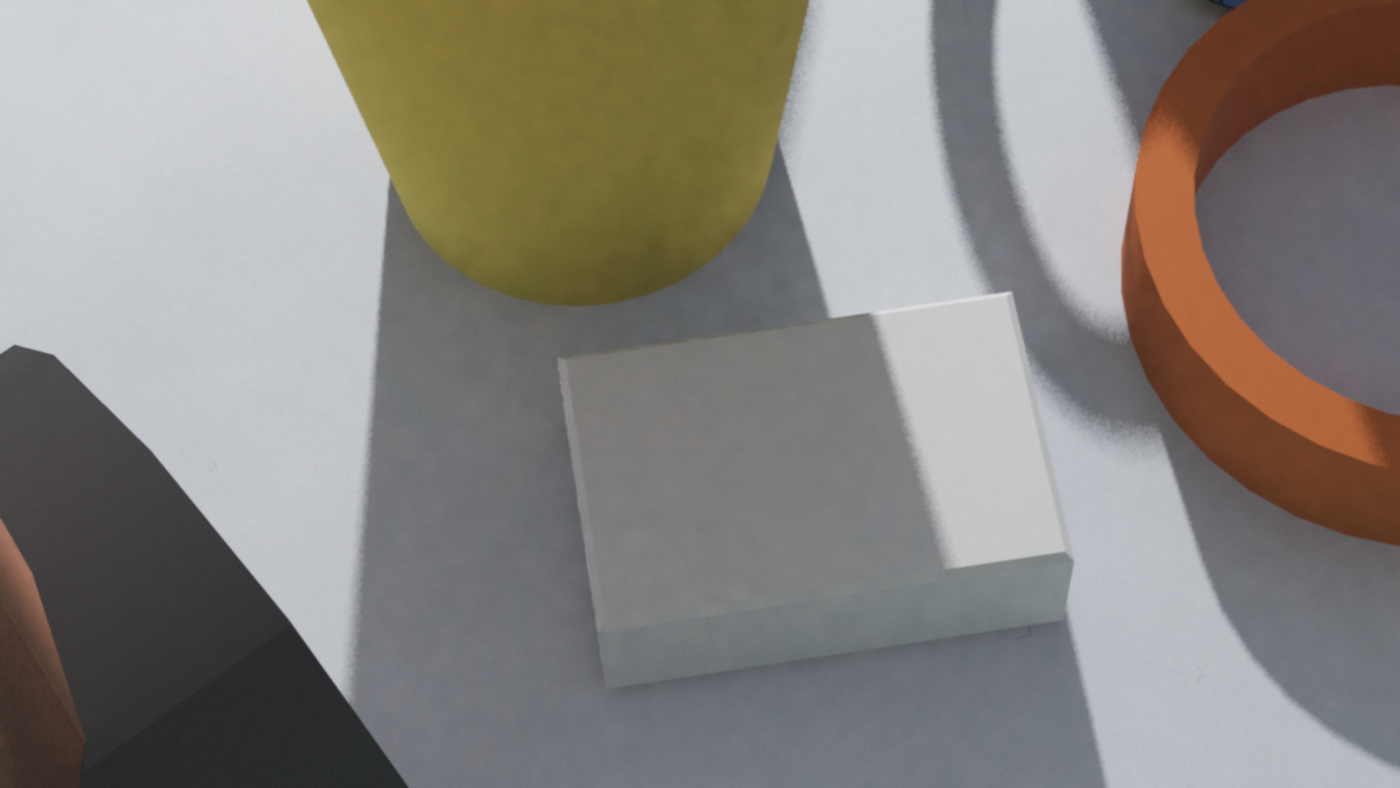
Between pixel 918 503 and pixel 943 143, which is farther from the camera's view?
pixel 943 143

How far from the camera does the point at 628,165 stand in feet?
1.50

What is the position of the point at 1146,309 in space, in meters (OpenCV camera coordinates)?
(0.069, -0.013, 0.484)

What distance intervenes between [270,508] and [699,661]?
0.240ft

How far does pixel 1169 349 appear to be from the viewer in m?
0.48

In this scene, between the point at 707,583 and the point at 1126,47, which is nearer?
the point at 707,583

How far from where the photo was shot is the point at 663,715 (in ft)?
1.54

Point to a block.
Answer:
(814,490)

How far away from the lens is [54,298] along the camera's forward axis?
19.94 inches

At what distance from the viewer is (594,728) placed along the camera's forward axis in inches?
18.45

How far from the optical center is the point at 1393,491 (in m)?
0.47

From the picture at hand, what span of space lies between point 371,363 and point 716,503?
71 millimetres

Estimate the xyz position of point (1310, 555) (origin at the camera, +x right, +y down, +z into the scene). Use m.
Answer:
(0.093, 0.025, 0.479)

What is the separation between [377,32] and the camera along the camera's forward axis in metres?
0.43

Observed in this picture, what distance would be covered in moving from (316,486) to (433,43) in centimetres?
9.3

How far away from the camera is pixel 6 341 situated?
1.650 feet

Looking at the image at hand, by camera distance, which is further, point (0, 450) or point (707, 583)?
point (707, 583)

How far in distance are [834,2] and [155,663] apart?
289 millimetres
